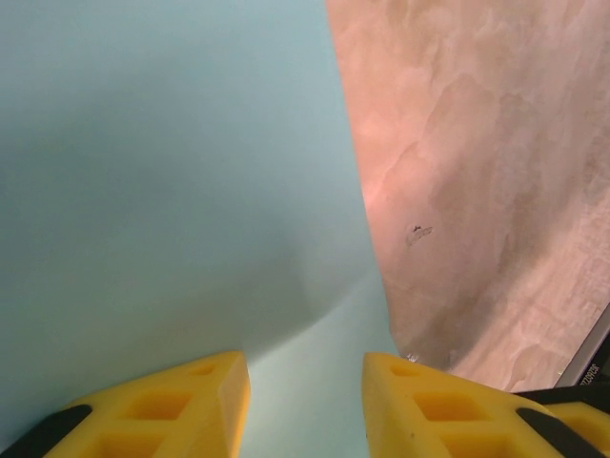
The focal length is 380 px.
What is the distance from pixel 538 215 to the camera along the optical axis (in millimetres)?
191

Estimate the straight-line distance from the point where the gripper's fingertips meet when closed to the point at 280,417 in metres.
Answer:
0.02

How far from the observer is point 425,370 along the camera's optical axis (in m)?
0.08

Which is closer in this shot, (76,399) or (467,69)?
(76,399)

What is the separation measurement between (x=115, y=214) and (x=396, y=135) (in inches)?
3.09

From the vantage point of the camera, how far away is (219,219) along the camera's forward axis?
0.08 m

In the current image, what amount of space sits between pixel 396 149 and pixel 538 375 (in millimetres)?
240

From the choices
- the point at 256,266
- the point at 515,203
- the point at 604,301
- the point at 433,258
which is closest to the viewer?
the point at 256,266

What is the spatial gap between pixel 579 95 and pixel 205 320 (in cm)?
21.5

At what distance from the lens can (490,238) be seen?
0.533 ft

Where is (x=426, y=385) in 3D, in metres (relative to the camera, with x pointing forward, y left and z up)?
(0.073, -0.025, -0.030)

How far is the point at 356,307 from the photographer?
116 mm

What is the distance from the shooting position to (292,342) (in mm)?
102

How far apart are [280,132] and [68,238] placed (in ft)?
0.15

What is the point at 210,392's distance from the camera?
2.74 inches

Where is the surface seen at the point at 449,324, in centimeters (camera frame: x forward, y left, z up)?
(15.7, -6.3, -3.9)

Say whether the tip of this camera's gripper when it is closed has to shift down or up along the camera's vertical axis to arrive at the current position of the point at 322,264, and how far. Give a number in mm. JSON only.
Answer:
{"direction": "up", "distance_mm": 25}

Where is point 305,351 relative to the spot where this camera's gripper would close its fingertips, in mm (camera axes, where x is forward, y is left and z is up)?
(12, -1, 1)

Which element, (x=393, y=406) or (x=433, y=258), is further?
(x=433, y=258)

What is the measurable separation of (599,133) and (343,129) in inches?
8.30

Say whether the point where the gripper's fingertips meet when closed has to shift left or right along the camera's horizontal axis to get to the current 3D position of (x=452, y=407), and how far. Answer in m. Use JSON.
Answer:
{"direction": "right", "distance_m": 0.029}

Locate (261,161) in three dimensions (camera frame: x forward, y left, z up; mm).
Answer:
(83, 8, 16)

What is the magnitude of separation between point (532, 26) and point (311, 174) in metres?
0.12

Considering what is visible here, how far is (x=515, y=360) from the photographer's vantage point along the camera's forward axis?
22.1 centimetres

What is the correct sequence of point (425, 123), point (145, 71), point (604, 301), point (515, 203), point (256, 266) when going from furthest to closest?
point (604, 301)
point (515, 203)
point (425, 123)
point (256, 266)
point (145, 71)

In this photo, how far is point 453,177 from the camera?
0.436ft

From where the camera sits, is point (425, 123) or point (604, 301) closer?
point (425, 123)
